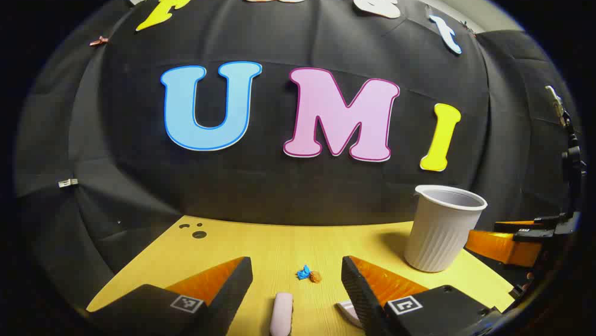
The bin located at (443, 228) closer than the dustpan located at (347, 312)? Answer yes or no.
No.
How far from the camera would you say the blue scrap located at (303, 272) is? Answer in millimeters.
427 millimeters.
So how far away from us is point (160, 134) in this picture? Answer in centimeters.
54.3 centimeters.
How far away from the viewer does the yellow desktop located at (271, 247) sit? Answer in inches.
22.3 inches.
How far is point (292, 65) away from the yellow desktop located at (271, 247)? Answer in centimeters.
65.5 centimeters.
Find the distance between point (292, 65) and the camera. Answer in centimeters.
51.0 centimeters.
